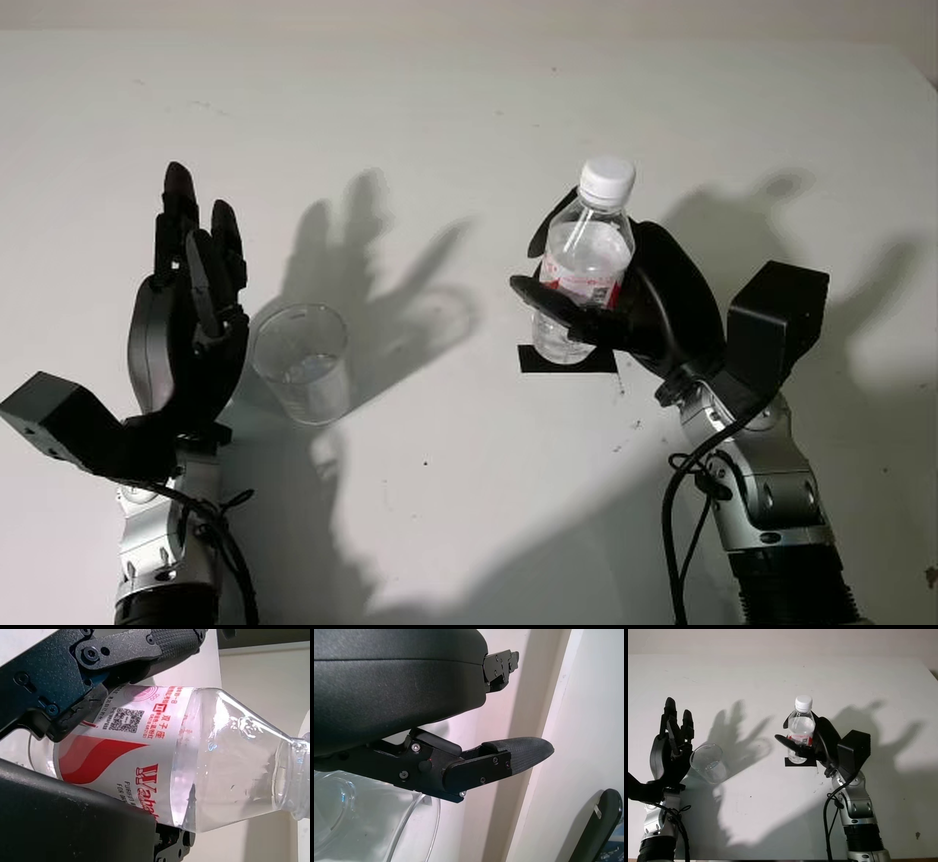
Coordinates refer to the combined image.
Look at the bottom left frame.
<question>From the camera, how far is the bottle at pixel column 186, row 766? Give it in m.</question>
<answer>0.085</answer>
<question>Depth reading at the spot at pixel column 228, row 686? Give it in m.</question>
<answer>0.993</answer>
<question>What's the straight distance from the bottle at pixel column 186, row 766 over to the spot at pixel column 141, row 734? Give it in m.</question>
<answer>0.018</answer>
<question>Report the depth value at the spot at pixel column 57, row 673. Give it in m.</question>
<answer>0.078</answer>
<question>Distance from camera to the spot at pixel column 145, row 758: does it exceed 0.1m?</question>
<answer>No.</answer>
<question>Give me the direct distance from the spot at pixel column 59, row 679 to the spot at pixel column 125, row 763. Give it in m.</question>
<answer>0.033</answer>
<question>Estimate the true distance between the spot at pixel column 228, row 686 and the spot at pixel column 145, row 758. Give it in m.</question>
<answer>0.972</answer>
